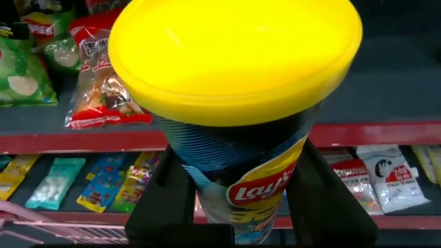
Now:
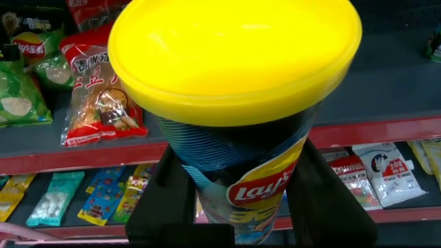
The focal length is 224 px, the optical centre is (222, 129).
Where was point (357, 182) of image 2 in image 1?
[360, 186]
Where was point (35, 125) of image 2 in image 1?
[40, 106]
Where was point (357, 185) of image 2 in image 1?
[359, 189]
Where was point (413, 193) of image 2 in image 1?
[416, 200]
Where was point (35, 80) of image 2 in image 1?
[43, 61]
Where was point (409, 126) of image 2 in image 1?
[420, 129]
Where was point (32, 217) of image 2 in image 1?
[32, 199]
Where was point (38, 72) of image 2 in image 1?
[46, 53]
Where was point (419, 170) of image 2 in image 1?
[423, 178]
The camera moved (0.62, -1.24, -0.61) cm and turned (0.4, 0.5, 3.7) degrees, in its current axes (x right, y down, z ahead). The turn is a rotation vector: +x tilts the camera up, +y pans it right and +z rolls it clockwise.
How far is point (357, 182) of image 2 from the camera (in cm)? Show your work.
Same point in image 1: (360, 186)
Lens distortion: small
Corrected for the turn = (360, 186) rotated by (-0.4, -0.5, -3.7) degrees = (361, 178)
Disparity in x = 361 - 357 = 4 px, too small to triangulate
Depth by eye ~ 69.0 cm
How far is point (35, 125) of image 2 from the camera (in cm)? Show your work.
Same point in image 1: (40, 106)
Lens distortion: small
Corrected for the turn = (40, 106) rotated by (-0.4, -0.5, -3.7) degrees = (36, 119)
Disparity in y = 119 - 125 = -6 px, too small to triangulate
Depth by eye ~ 52.5 cm
